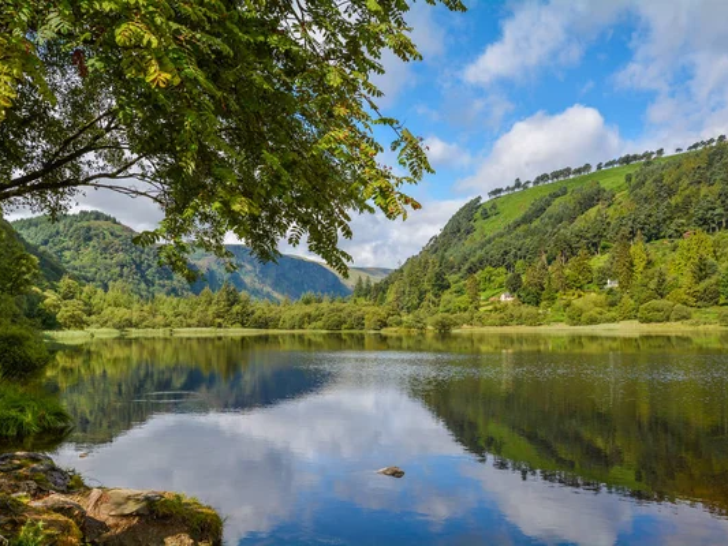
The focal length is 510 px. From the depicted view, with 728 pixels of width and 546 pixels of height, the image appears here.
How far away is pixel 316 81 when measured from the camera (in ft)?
26.6

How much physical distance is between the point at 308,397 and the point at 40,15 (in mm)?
44506

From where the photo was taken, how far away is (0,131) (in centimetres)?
1251

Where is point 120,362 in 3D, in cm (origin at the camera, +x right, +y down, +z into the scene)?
(-3782, 1391, 7832)

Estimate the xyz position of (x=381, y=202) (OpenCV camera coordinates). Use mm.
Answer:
(233, -929, 6703)

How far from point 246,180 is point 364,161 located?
1986mm

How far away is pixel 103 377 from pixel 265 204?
194 ft

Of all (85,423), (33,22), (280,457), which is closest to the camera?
(33,22)

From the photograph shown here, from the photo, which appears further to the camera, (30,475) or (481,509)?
(481,509)

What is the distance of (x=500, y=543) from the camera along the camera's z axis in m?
17.2

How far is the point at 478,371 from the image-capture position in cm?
6397

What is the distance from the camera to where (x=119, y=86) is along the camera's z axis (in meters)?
6.90

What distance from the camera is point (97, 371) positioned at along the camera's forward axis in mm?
64124

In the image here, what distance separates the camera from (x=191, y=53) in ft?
21.2

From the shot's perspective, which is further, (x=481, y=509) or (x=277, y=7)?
(x=481, y=509)

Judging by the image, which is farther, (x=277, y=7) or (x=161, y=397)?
(x=161, y=397)

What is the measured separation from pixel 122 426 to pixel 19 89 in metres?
27.6

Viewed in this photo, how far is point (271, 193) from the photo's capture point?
7574mm

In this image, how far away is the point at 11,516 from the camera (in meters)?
9.87

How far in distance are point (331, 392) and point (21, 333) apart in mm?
27451

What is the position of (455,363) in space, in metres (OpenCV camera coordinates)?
(13.51, 13.42, 75.15)

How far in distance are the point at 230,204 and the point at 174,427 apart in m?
31.8

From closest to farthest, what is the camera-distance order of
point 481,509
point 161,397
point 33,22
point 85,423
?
1. point 33,22
2. point 481,509
3. point 85,423
4. point 161,397
